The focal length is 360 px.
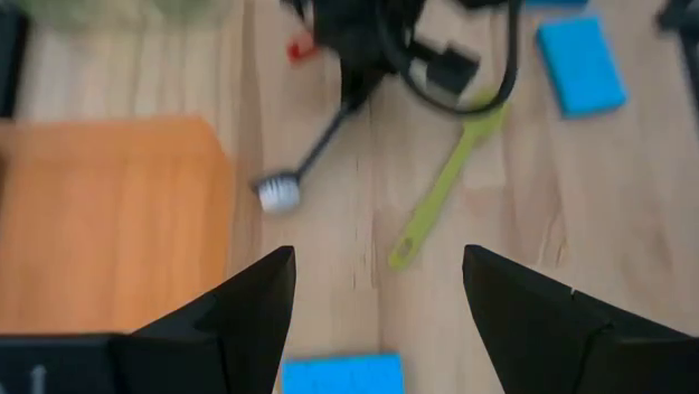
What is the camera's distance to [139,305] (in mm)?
341

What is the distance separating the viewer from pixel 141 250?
354mm

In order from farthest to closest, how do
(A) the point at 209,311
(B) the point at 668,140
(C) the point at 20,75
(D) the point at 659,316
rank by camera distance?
(C) the point at 20,75
(B) the point at 668,140
(D) the point at 659,316
(A) the point at 209,311

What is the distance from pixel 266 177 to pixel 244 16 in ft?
0.65

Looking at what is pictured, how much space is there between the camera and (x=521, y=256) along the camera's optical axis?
0.34 metres

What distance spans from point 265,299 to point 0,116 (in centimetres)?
47.3

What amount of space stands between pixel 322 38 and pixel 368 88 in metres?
0.09

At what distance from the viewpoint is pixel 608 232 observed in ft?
1.13

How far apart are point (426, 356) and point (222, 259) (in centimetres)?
21.2

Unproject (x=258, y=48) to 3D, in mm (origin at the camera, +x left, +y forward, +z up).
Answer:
(101, 402, 164)

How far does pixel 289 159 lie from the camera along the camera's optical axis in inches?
14.62

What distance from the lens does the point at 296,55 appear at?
393mm

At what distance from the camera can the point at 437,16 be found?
15.95 inches

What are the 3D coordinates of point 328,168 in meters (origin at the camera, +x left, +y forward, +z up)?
(0.022, 0.368, 0.029)

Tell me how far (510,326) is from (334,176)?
0.29 m

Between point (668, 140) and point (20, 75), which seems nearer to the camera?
point (668, 140)

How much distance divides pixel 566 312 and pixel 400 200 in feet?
0.96

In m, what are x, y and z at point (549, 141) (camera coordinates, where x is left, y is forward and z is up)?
(-0.204, 0.368, 0.057)

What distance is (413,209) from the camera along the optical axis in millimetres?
356

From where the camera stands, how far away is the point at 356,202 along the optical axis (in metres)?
0.36

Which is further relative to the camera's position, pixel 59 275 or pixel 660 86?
pixel 660 86

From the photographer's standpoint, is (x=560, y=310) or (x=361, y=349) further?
(x=361, y=349)

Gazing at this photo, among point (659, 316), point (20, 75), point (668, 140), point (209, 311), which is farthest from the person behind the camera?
point (20, 75)
